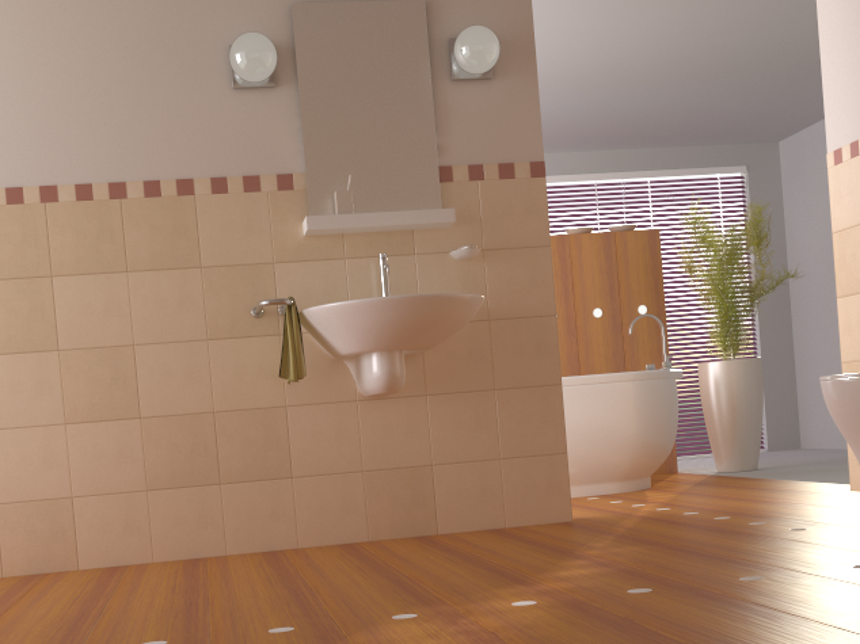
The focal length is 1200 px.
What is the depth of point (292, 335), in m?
4.271
